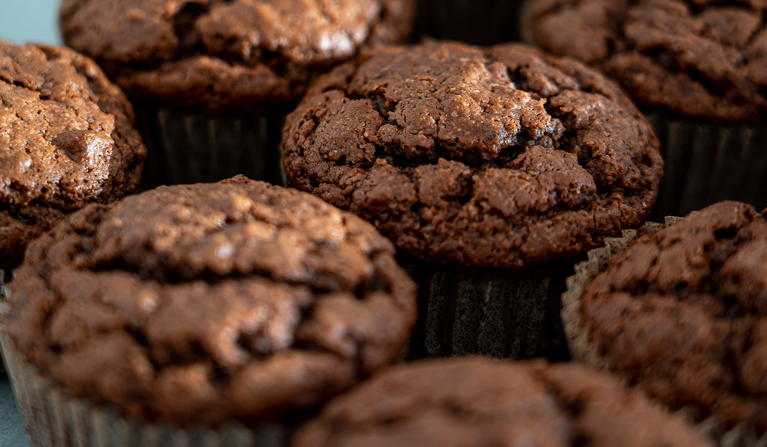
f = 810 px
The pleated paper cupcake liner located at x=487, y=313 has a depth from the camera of 16.2 centimetres.
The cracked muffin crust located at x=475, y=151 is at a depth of 15.2 centimetres.
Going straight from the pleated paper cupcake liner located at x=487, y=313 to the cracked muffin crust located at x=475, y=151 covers 3.3 centimetres.
